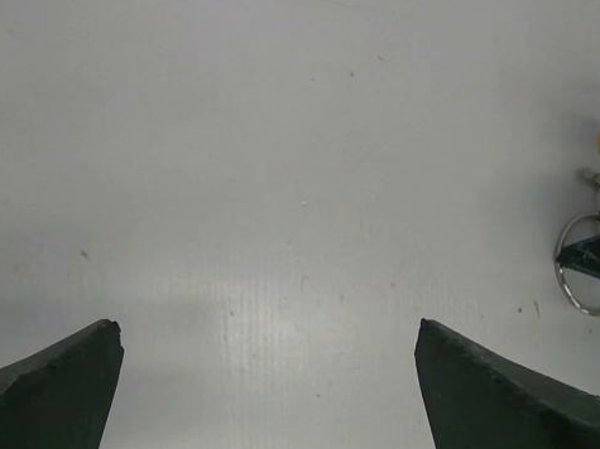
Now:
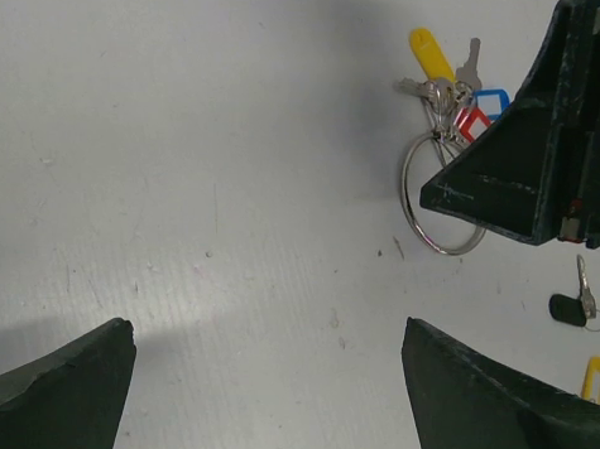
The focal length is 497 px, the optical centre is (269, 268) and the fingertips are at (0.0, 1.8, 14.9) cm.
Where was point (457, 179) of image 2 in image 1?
out of view
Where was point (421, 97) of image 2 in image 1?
[595, 184]
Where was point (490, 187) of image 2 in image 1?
out of view
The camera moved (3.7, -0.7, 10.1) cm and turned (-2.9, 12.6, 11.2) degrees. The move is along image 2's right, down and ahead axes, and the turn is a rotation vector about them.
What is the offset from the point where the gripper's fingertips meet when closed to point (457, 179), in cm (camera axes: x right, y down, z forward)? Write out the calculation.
Match in image 1: out of view, so can't triangulate
Depth by eye ≈ 25.9 cm
Right of the camera = (x − centre x) × depth ÷ focal length = (457 − 269) × 25.9 ÷ 497 = 9.8 cm
Down from the camera = (y − centre y) × depth ÷ focal length = (179 − 268) × 25.9 ÷ 497 = -4.6 cm
Offset = (right, down, depth) − fingertips = (9.8, -4.6, 25.9) − (0.0, 1.8, 14.9) = (9.8, -6.4, 11.0) cm
Is that point where the fingertips would close? no
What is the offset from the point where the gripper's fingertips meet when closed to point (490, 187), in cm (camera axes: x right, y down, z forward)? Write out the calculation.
Match in image 1: out of view, so can't triangulate
Depth by eye ≈ 24.4 cm
Right of the camera = (x − centre x) × depth ÷ focal length = (490 − 269) × 24.4 ÷ 497 = 10.8 cm
Down from the camera = (y − centre y) × depth ÷ focal length = (187 − 268) × 24.4 ÷ 497 = -4.0 cm
Offset = (right, down, depth) − fingertips = (10.8, -4.0, 24.4) − (0.0, 1.8, 14.9) = (10.8, -5.8, 9.5) cm
Is that point where the fingertips would close? no
